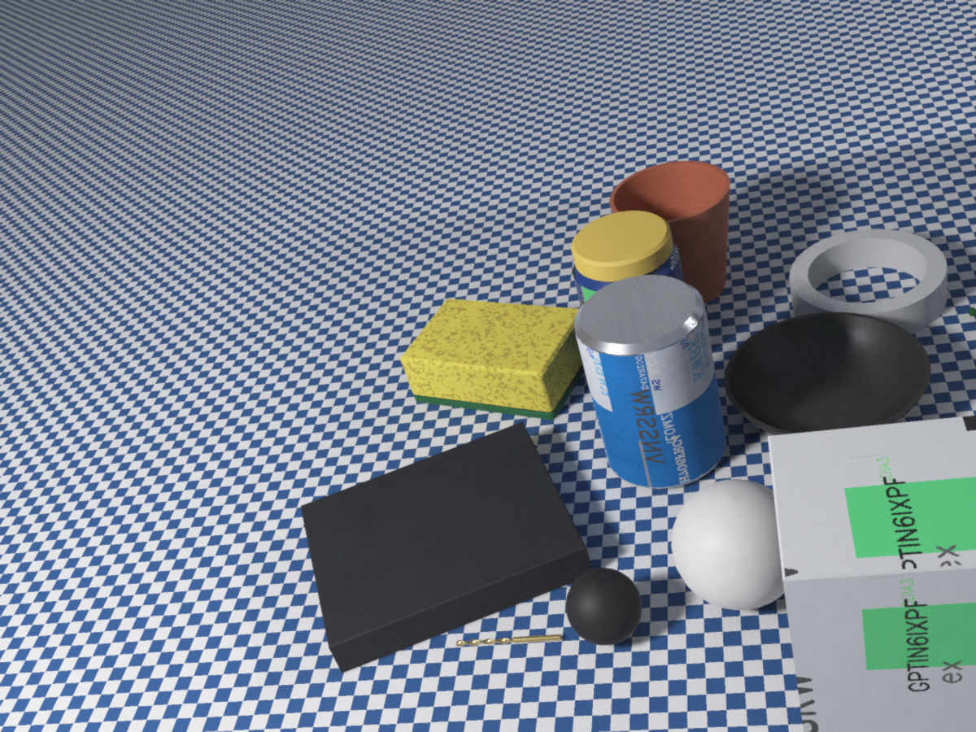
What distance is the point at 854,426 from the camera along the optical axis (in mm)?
667

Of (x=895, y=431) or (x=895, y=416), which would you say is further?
(x=895, y=416)

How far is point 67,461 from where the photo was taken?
2.794ft

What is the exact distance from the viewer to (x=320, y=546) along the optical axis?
2.203ft

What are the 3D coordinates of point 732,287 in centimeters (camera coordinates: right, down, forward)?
(17.8, -5.7, 81.5)

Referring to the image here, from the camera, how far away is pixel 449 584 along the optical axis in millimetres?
621

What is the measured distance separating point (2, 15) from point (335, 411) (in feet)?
5.211

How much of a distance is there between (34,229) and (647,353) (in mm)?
857

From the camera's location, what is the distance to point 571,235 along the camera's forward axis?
36.59 inches

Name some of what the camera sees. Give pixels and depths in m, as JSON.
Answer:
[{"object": "sponge", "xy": [496, 358], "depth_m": 0.749}]

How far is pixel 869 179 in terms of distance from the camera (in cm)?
88.4

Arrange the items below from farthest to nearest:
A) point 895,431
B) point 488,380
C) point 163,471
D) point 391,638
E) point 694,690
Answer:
point 163,471, point 488,380, point 391,638, point 694,690, point 895,431

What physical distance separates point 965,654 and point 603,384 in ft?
0.964

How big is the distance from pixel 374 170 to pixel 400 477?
1.647 ft

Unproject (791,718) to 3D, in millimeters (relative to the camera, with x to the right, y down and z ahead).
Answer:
(144, 167, 530)

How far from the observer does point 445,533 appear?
0.653 meters

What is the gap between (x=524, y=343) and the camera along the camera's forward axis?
75.4 centimetres

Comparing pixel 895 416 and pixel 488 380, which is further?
pixel 488 380
